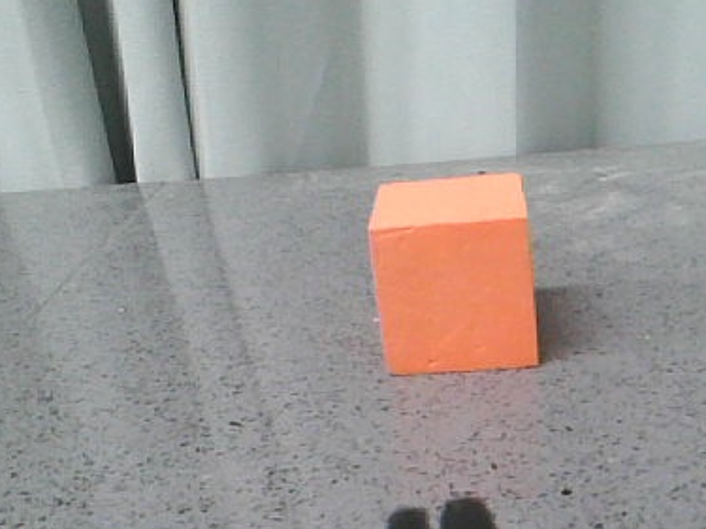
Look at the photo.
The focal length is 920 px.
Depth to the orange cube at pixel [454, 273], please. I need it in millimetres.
344 millimetres
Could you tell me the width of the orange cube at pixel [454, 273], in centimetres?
5.9 centimetres
